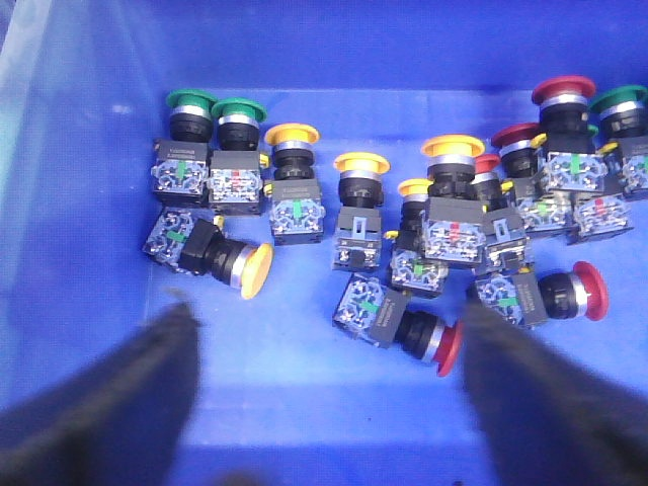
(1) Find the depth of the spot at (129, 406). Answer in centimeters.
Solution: 8.2 centimeters.
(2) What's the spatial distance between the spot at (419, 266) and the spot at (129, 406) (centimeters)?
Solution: 24.8 centimeters.
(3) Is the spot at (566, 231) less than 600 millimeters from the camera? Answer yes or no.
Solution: Yes.
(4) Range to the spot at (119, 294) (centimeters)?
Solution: 28.5 centimeters.
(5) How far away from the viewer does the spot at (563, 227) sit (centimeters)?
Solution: 32.9 centimeters.
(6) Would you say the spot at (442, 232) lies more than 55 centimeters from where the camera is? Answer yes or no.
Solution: No.
